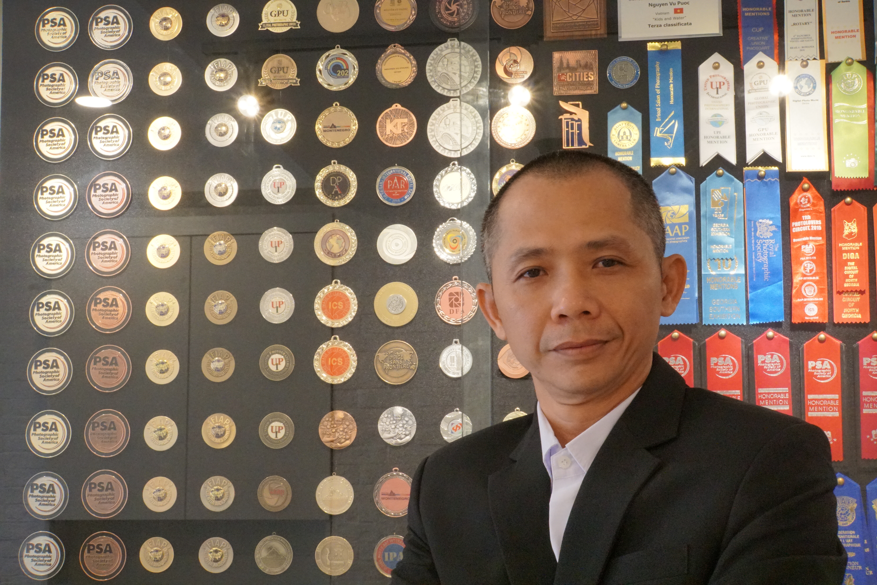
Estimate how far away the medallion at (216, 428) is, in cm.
194.2
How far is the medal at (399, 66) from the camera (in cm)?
192.0
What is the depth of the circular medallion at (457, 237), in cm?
193.3
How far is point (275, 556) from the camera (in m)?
1.942
